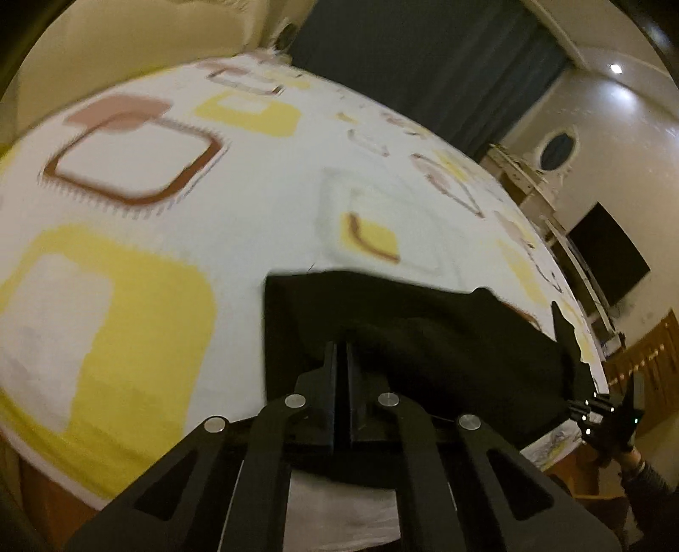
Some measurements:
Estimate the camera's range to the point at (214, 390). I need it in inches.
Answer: 5.4 inches or so.
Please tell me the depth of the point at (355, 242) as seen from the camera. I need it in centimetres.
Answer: 30.2 centimetres from the camera.
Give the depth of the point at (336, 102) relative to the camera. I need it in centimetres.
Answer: Roughly 77.7 centimetres.
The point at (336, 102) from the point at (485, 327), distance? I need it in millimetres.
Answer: Straight line: 887 millimetres.
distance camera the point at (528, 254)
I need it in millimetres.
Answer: The point at (528, 254) sits about 732 millimetres away.
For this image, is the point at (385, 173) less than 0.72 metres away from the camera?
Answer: Yep
